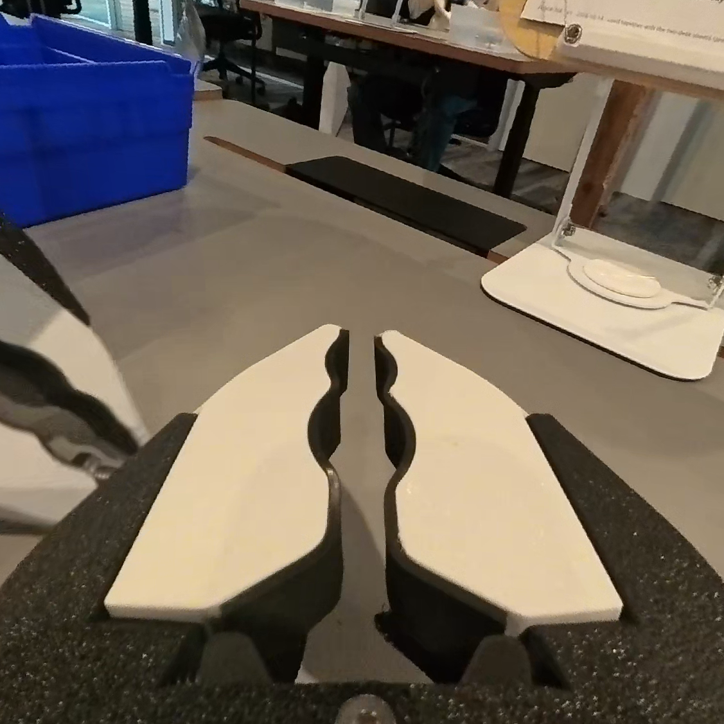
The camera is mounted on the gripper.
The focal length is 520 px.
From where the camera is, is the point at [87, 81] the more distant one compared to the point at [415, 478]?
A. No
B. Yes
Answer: B. Yes
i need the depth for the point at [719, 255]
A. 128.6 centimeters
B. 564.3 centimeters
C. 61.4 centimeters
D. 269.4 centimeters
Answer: D. 269.4 centimeters
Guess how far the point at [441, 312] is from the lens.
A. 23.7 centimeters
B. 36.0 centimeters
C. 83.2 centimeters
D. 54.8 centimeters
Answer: B. 36.0 centimeters
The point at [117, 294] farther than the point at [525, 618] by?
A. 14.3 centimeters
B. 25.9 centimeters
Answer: B. 25.9 centimeters
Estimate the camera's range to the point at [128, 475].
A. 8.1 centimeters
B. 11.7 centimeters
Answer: A. 8.1 centimeters
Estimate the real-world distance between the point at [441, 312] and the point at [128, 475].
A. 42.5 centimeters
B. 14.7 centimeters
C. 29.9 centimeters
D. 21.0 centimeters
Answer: C. 29.9 centimeters
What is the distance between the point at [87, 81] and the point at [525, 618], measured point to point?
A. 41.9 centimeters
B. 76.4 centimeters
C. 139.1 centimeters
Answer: A. 41.9 centimeters
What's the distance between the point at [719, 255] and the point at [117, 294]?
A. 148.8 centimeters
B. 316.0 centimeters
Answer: B. 316.0 centimeters
